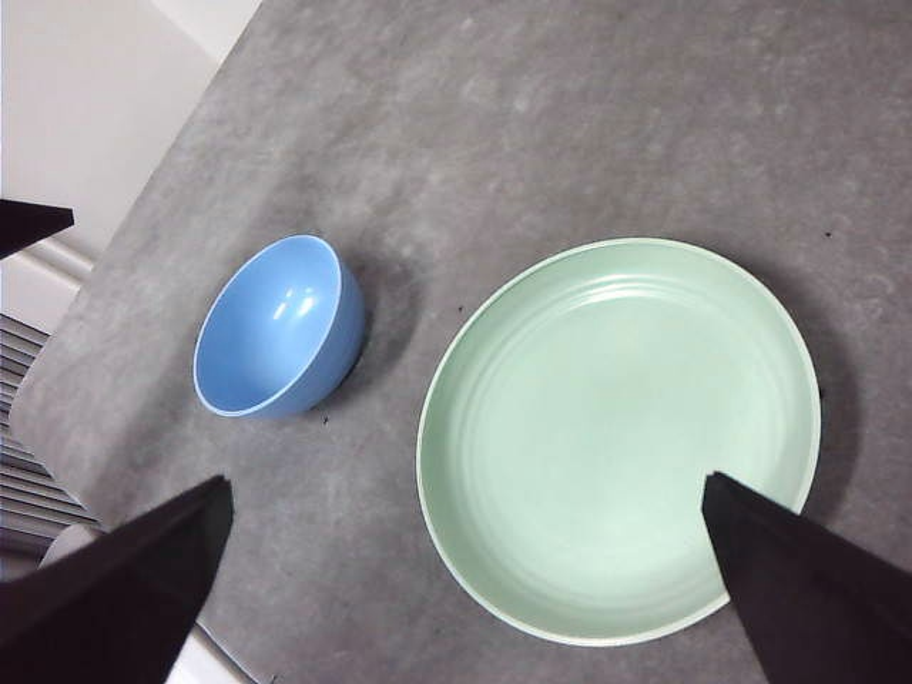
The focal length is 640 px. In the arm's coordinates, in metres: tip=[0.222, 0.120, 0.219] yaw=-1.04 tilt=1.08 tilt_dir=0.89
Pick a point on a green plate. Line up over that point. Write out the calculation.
Green plate: pixel (634, 366)
Where the gripper would land: (740, 649)
Error right in the picture ≈ -0.018 m
Error up in the picture ≈ 0.133 m
Picture right, in the arm's axes = (cos(yaw), sin(yaw)) = (cos(-1.04), sin(-1.04)) = (0.506, -0.862)
Picture up, in the arm's axes = (-sin(yaw), cos(yaw)) = (0.862, 0.506)
Move = error right × picture right + error up × picture up = -0.018 × (0.506, -0.862) + 0.133 × (0.862, 0.506) = (0.106, 0.083) m
New position = tip + move = (0.222, 0.120) + (0.106, 0.083) = (0.328, 0.203) m
Length of the move = √(0.106² + 0.083²) = 0.135 m
Lined up to begin with (within 0.02 m)? 0.135 ≥ 0.02, so no
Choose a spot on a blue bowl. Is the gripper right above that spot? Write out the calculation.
Blue bowl: pixel (280, 338)
Where the gripper would land: (740, 649)
Error right in the picture ≈ -0.279 m
Error up in the picture ≈ 0.236 m
Picture right, in the arm's axes = (cos(yaw), sin(yaw)) = (cos(-1.04), sin(-1.04)) = (0.506, -0.862)
Picture up, in the arm's axes = (-sin(yaw), cos(yaw)) = (0.862, 0.506)
Move = error right × picture right + error up × picture up = -0.279 × (0.506, -0.862) + 0.236 × (0.862, 0.506) = (0.062, 0.360) m
New position = tip + move = (0.222, 0.120) + (0.062, 0.360) = (0.284, 0.480) m
Length of the move = √(0.062² + 0.360²) = 0.365 m
Lined up (within 0.02 m)? 0.365 ≥ 0.02, so no
